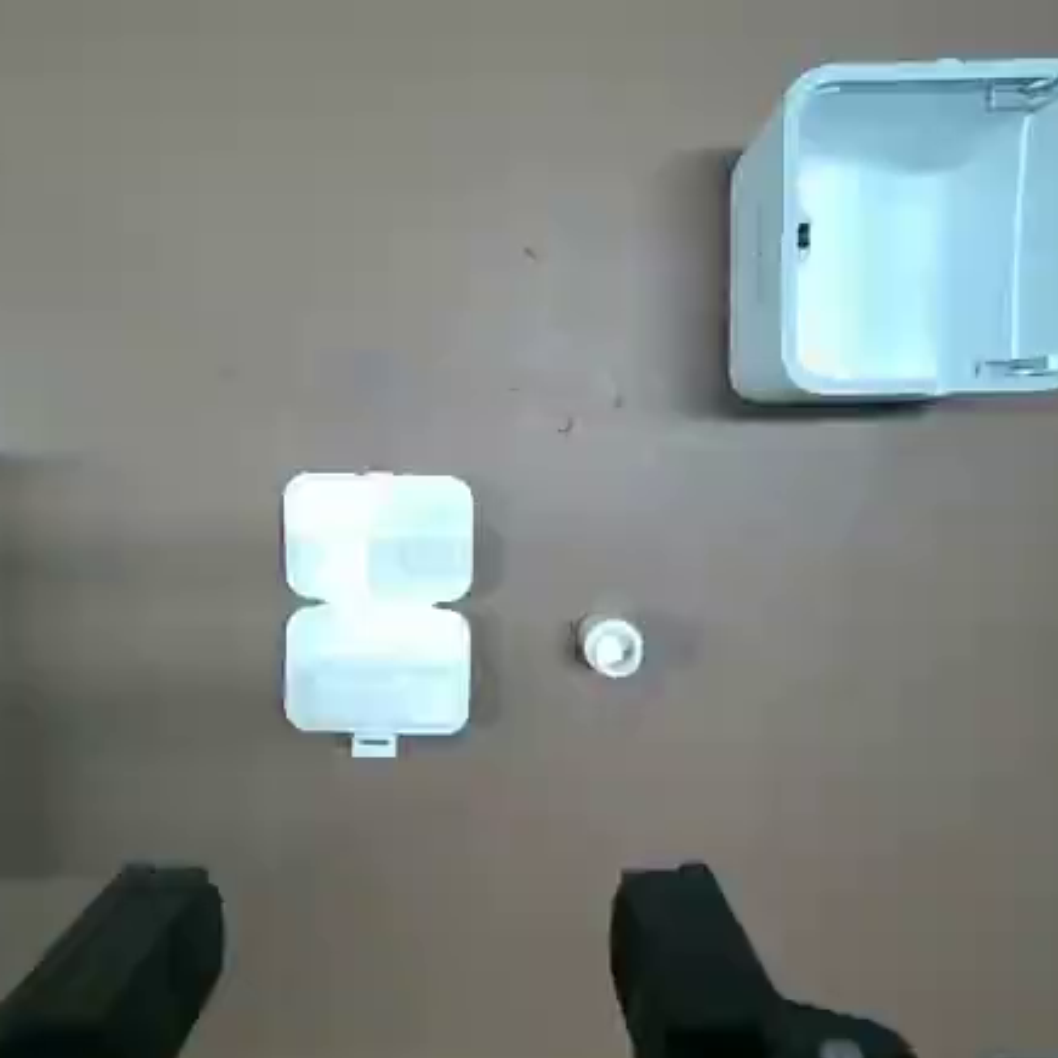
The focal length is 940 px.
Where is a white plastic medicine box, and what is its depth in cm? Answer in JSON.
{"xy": [952, 224], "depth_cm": 53.4}
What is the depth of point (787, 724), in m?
0.586
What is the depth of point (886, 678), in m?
0.582
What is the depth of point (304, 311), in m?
0.550
